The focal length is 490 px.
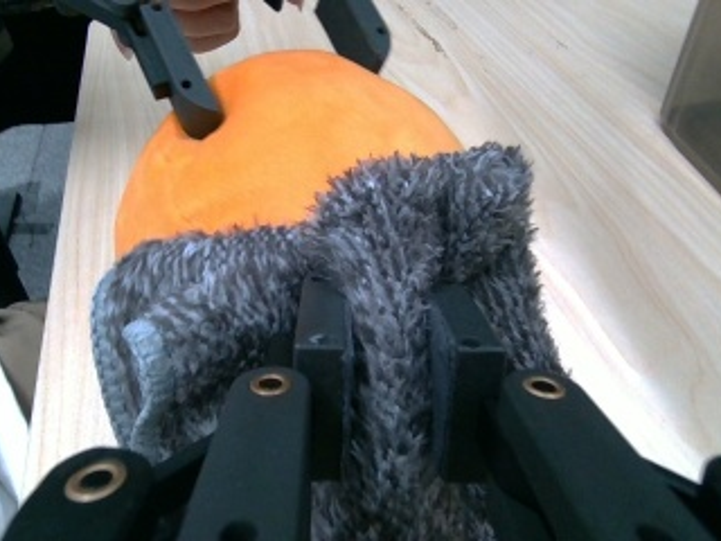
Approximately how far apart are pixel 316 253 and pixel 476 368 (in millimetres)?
35

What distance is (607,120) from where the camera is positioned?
0.295m

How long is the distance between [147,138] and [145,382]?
0.887ft

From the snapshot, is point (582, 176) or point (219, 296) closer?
point (219, 296)

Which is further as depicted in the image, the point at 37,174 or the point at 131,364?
the point at 37,174

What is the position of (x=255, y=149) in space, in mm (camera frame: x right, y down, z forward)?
(-28, -32, 130)

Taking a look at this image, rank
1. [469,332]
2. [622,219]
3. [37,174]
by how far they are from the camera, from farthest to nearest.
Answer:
[37,174], [622,219], [469,332]

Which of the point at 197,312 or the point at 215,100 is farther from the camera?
the point at 215,100

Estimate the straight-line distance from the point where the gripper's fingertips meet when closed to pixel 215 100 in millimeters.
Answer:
82

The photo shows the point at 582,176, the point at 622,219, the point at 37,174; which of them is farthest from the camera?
the point at 37,174

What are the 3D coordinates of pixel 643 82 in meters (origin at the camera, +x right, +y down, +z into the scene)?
(0.178, -0.119, 0.319)

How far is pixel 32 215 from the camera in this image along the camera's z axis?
49.53 inches

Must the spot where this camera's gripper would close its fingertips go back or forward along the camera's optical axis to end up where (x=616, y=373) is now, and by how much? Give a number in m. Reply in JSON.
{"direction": "forward", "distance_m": 0.079}

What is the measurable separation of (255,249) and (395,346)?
33 mm

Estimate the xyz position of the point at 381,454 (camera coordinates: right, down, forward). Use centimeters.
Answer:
(0.3, 2.9, 7.7)

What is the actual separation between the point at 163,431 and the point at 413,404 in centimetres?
4.5

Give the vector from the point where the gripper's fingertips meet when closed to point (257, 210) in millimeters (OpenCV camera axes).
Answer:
(-27, -21, 5)

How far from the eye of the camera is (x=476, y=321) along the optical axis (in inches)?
3.05

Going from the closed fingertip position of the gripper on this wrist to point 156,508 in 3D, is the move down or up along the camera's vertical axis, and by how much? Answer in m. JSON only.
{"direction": "down", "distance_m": 0.023}

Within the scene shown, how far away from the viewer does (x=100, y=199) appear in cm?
27.1

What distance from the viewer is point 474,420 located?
0.074 meters

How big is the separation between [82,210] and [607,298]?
269 millimetres

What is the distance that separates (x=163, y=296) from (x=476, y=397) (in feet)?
0.187

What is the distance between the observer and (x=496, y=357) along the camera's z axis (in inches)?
2.81

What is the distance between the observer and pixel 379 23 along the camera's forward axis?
167 mm

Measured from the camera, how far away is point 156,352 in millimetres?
79

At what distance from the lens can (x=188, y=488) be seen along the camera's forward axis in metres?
0.065
